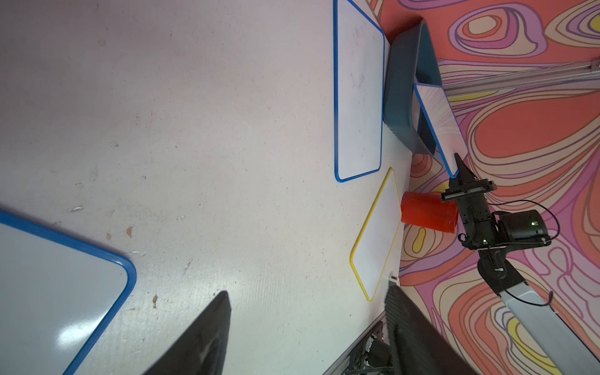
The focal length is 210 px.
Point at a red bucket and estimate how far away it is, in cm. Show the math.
Position in the image: (428, 212)
Edge pixels: (425, 227), (433, 192)
Apparent size = √((433 − 425)² + (227 − 192)²) = 36 px
Actual size ≈ 10.9 cm
Distance = focal length × actual size / apparent size = 210 × 10.9 / 36 = 63.6 cm
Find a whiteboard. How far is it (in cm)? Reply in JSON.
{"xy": [359, 39], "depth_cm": 40.6}
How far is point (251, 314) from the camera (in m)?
0.264
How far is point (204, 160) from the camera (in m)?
0.204
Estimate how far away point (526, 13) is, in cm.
45.4
